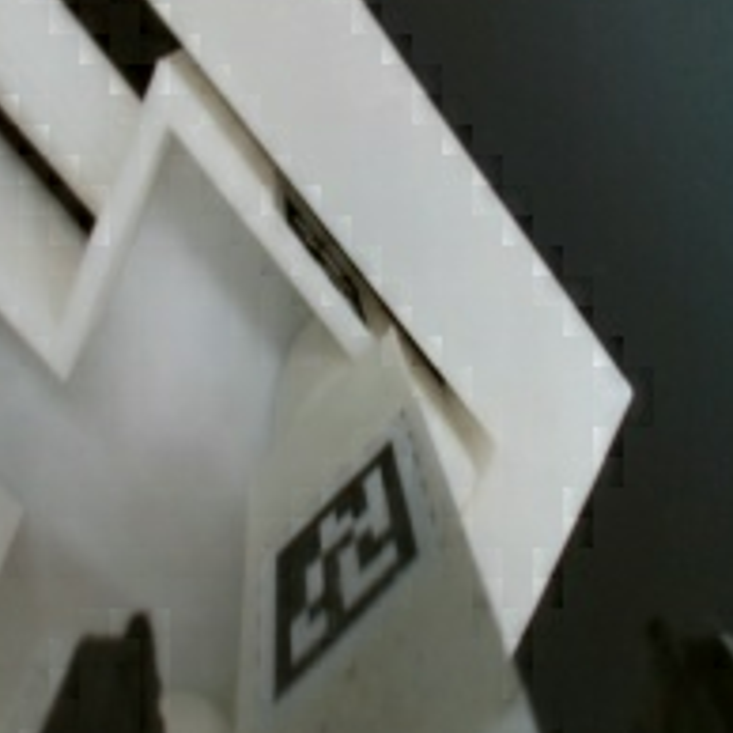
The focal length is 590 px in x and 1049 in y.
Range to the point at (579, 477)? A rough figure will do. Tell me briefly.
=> Looks like 118 millimetres.
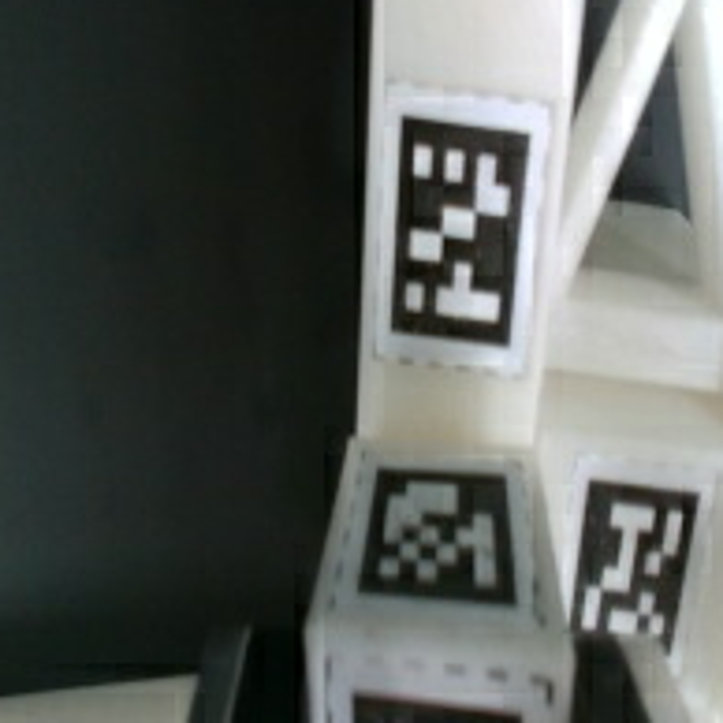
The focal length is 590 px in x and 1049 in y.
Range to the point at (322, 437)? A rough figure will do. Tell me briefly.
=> Looks like 211 millimetres.
